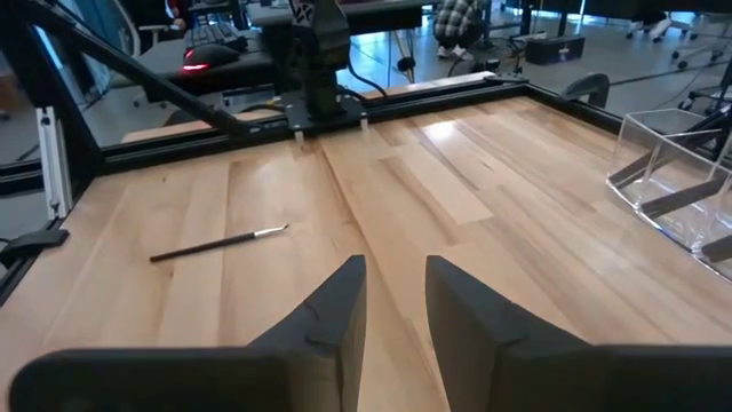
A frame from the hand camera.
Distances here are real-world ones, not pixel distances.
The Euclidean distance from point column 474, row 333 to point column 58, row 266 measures 447 mm.
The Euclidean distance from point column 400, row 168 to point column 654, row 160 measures 264 mm.
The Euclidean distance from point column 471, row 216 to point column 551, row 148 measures 199 mm.
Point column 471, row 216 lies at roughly 380 mm from the camera.
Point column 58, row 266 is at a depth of 371 mm.
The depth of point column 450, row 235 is 359 mm.
